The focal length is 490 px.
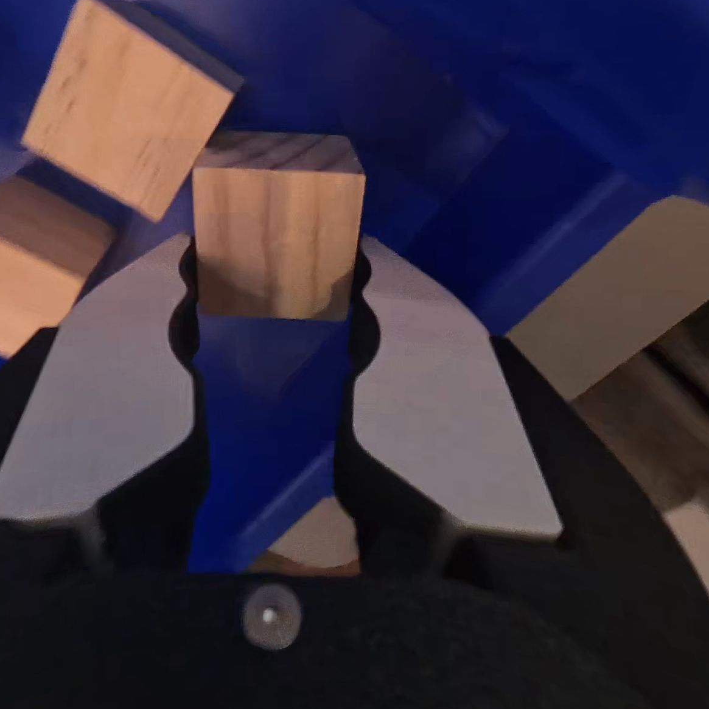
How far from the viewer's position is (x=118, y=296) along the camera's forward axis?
93 millimetres

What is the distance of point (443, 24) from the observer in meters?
0.103

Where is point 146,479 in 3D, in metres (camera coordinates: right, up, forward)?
(-0.029, -0.016, 0.066)

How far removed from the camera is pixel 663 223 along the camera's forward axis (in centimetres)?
19.2

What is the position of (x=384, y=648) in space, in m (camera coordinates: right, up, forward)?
(0.002, -0.027, 0.053)

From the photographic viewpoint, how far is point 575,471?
3.05 inches

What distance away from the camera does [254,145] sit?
0.116 meters

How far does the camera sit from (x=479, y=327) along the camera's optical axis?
100mm

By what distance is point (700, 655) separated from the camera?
63 millimetres

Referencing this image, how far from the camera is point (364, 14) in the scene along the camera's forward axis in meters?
0.130

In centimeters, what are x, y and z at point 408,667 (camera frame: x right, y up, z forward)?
(0.4, -2.8, 5.2)

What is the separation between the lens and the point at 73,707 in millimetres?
45
